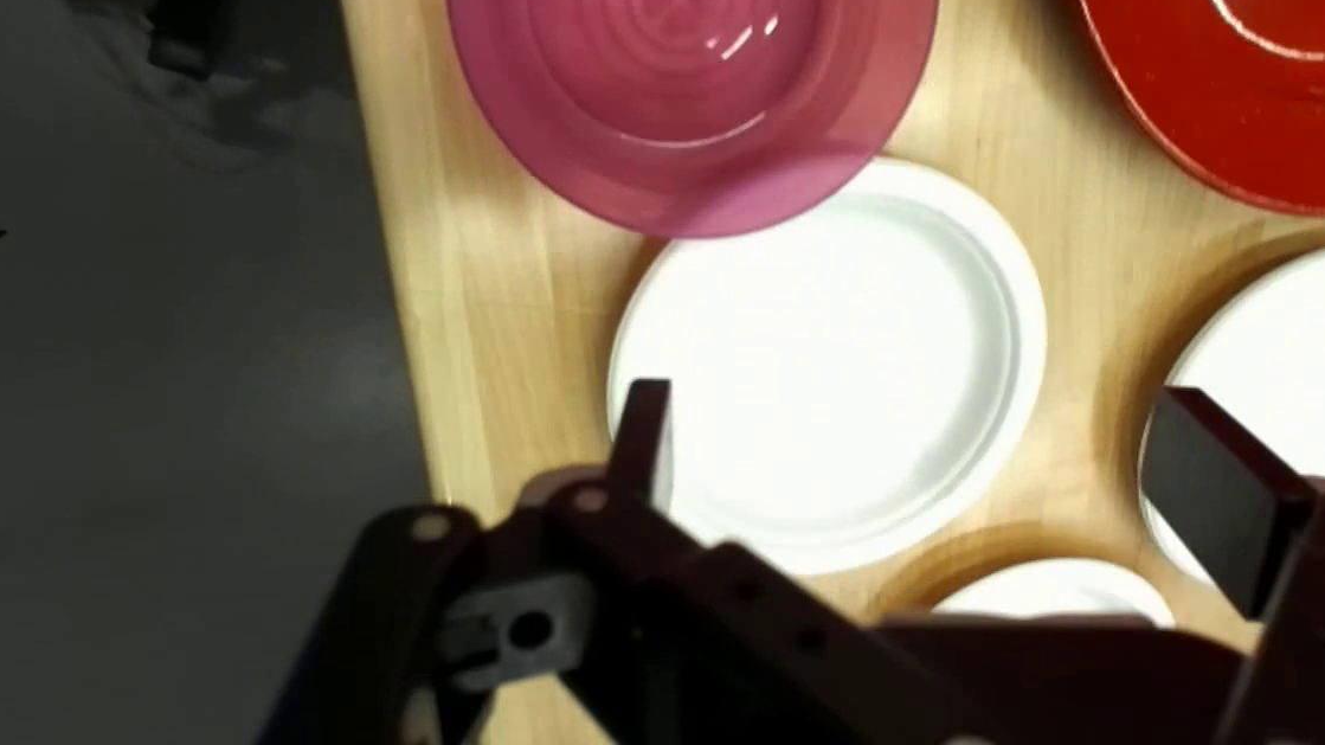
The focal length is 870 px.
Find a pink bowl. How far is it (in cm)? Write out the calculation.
Location: (694, 59)
Opposite edges: (461, 65), (924, 65)
Span in pixels = 924 − 461 = 463 px
Real span ≈ 12.1 cm
Depth = focal length × real span ÷ span in pixels = 870 × 12.1 ÷ 463 = 22.7 cm
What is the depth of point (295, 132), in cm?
112.8
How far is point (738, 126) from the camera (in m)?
0.260
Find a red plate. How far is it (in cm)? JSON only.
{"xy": [1300, 92], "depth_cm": 29.6}
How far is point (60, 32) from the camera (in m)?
1.026
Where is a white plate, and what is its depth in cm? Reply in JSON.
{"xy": [824, 366], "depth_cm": 29.9}
